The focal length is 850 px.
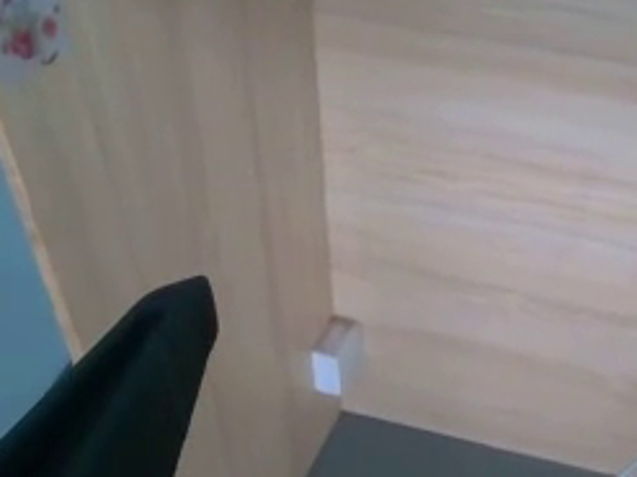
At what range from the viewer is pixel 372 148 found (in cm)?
111.9

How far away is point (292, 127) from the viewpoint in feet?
3.411

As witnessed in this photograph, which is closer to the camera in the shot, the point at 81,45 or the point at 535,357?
the point at 81,45

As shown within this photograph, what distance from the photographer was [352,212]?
3.902 ft

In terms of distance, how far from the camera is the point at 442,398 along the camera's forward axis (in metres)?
1.342

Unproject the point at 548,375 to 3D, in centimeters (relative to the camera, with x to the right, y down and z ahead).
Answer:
(34.2, 20.4, 123.6)

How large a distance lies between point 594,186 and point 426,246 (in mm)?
251

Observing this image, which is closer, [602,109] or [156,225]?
[156,225]

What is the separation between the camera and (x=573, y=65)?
0.960 metres

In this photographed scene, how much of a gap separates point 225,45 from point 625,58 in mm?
430

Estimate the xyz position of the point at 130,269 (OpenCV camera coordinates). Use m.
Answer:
(-0.152, 0.028, 0.756)

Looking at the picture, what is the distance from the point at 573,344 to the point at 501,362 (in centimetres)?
12.0

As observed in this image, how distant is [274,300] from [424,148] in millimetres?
267

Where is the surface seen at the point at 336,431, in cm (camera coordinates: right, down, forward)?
(3.0, 32.1, 141.2)

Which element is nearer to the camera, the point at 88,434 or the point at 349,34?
the point at 88,434

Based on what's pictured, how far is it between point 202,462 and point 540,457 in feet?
1.963

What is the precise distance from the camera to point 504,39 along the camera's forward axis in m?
0.976

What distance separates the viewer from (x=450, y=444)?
1367 mm

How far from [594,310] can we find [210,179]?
0.567 meters

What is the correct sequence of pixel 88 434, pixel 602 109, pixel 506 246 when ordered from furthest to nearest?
pixel 506 246
pixel 602 109
pixel 88 434

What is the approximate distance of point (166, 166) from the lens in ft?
2.561

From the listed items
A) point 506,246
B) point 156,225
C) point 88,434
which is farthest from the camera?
point 506,246

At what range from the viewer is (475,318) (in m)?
1.221
